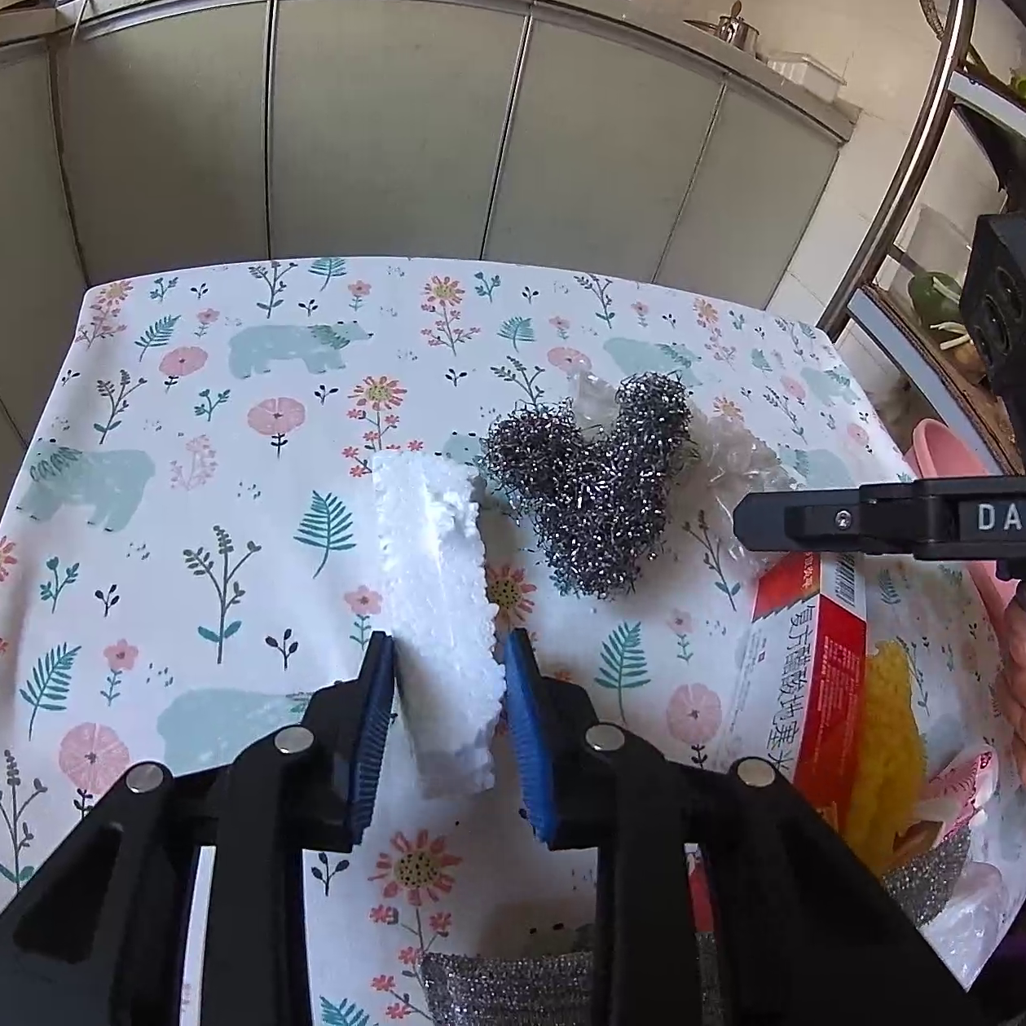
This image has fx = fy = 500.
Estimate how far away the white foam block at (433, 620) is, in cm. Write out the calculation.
Real span ~ 2.8 cm
Edge pixels: (391, 627), (495, 612)
Span in pixels = sqrt((495 - 391)**2 + (627 - 612)**2) = 105 px
Distance from the camera = focal length * real span / span in pixels = 500 * 2.8 / 105 = 13.3 cm
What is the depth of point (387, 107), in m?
0.599
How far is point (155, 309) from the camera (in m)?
0.207
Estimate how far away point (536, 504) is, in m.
0.148
